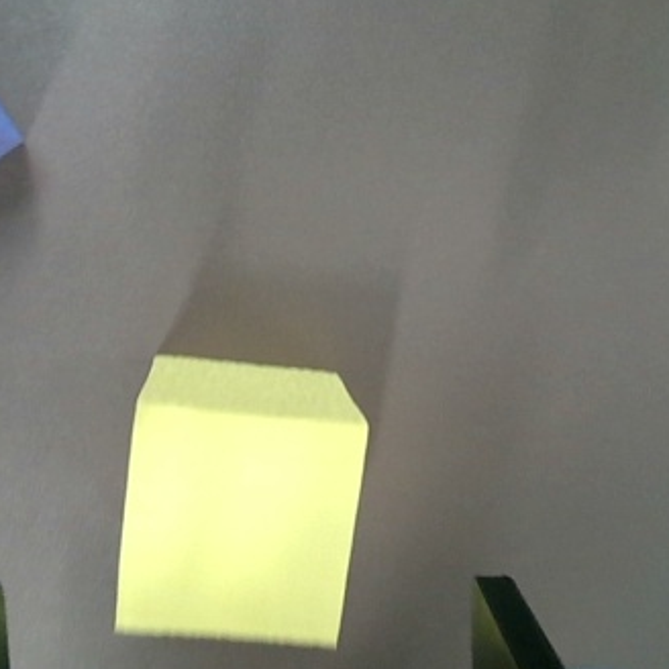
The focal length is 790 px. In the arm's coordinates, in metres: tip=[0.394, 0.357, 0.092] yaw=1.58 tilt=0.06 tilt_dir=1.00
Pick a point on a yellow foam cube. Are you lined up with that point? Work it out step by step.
Yellow foam cube: at (249, 453)
Where the gripper would land: (240, 517)
Error right in the picture: about 0.002 m
Error up in the picture: about 0.017 m
Picture right, in the arm's axes = (cos(yaw), sin(yaw)) = (cos(1.58), sin(1.58)) = (-0.009, 1.000)
Picture up, in the arm's axes = (-sin(yaw), cos(yaw)) = (-1.000, -0.009)
Move = error right * picture right + error up * picture up = 0.002 * (-0.009, 1.000) + 0.017 * (-1.000, -0.009) = (-0.017, 0.002) m
Goal = tip + move = (0.394, 0.357) + (-0.017, 0.002) = (0.377, 0.359) m
Length of the move = sqrt((-0.017)^2 + 0.002^2) = 0.017 m
Lined up (within 0.02 m)? 0.017 < 0.02, so yes
